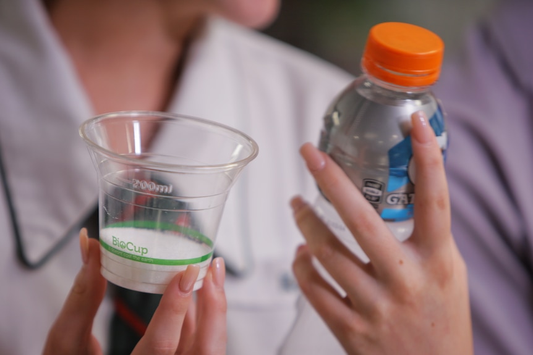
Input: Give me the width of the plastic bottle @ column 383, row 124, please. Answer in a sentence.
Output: The plastic bottle @ column 383, row 124 is approximately 67 millimeters in width.
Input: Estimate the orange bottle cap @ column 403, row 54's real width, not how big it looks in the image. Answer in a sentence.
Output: Edge to edge, the orange bottle cap @ column 403, row 54 spans 41 millimeters.
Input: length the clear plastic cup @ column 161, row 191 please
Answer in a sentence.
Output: From one end to the other, the clear plastic cup @ column 161, row 191 is roughly 90 millimeters.
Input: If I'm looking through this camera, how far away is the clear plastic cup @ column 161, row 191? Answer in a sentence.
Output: The clear plastic cup @ column 161, row 191 is at a depth of 399 millimeters.
